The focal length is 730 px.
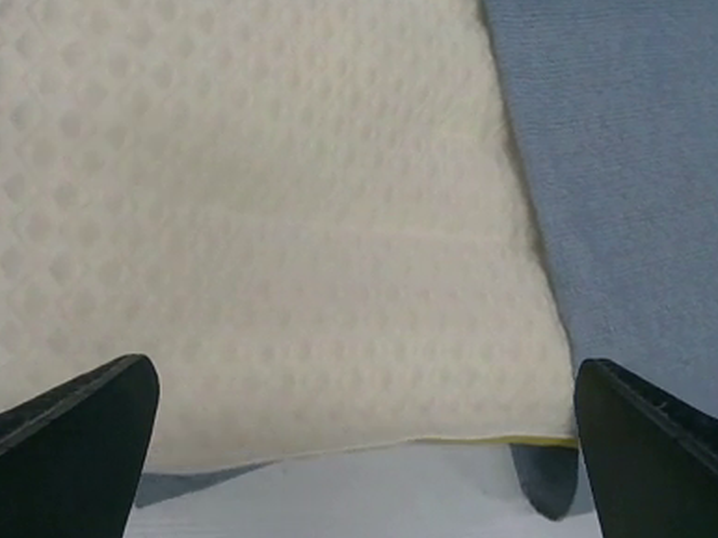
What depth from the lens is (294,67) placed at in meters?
0.33

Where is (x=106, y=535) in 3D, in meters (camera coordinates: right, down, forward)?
(-0.044, 0.047, 0.125)

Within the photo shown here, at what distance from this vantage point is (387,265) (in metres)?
0.34

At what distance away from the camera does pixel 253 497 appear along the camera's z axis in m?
0.38

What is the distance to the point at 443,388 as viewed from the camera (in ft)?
1.13

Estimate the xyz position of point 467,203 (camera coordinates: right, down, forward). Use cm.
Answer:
(5.7, -3.2, 36.4)

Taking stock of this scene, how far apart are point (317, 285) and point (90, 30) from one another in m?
0.14

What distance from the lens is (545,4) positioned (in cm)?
39.5

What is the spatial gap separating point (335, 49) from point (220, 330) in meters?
0.14

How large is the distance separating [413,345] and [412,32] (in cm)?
15.4

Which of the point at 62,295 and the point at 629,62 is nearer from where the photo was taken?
the point at 62,295

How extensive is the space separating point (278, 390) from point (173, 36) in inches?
6.16

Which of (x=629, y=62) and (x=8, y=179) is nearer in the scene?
(x=8, y=179)

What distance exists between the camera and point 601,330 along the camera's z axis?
386 mm

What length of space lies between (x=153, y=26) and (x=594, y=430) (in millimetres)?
248

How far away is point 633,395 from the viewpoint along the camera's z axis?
11.4 centimetres

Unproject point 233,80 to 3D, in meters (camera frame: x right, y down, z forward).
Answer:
(-0.054, -0.080, 0.318)

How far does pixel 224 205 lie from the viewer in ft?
1.03

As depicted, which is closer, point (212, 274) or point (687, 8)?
point (212, 274)

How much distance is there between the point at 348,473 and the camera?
404mm

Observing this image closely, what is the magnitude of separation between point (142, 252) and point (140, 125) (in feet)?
0.17
